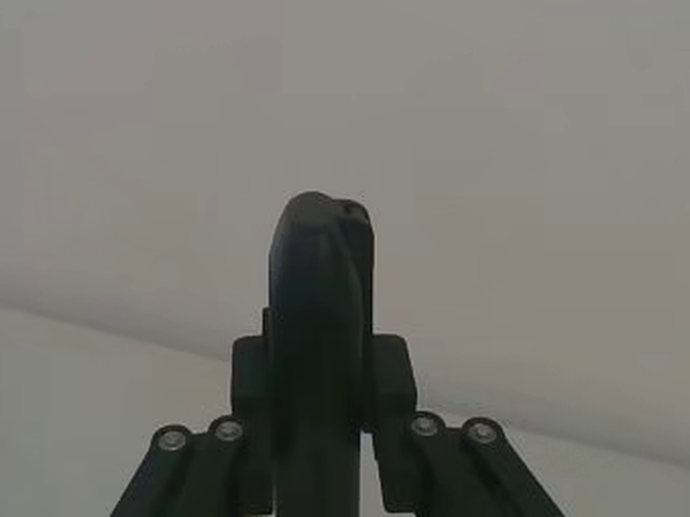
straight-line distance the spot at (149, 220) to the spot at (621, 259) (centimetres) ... 32
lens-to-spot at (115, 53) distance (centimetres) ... 54
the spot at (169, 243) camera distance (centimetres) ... 59
